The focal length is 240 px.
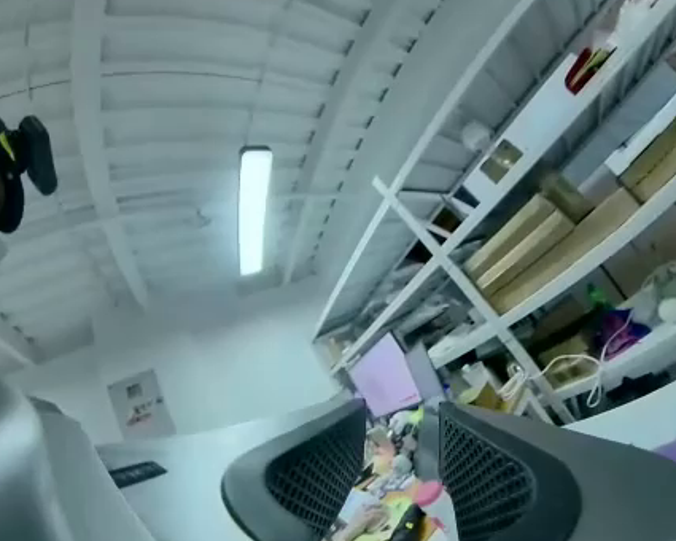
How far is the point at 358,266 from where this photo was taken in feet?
6.037

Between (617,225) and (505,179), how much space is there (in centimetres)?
46.9

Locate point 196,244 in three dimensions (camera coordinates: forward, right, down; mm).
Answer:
(2528, -1525, -289)

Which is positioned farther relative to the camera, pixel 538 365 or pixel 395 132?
pixel 395 132

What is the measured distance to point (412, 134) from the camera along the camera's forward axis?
202.7 cm

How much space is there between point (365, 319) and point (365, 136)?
84.72 inches

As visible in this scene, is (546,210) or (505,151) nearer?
(546,210)

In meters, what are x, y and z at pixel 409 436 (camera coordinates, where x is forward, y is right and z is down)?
(0.916, 0.293, 0.766)

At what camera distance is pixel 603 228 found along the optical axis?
51.4cm

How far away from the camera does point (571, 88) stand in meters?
0.507

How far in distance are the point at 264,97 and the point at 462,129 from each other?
4.973 ft

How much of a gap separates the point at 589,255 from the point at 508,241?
0.331 metres

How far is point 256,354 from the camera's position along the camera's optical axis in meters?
2.824

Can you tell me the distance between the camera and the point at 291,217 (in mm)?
2948

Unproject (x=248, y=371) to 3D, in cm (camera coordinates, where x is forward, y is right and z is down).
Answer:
(266.9, -106.5, 113.5)

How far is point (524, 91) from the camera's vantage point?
1.017 m

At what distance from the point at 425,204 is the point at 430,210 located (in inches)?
6.41

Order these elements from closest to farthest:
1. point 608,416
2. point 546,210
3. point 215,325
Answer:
point 608,416 < point 546,210 < point 215,325

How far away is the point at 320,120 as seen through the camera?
2.085 meters

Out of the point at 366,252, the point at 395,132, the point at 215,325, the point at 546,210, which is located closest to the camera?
the point at 546,210

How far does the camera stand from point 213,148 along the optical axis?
1855 millimetres

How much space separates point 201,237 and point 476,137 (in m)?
2.624

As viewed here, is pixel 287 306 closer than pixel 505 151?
No
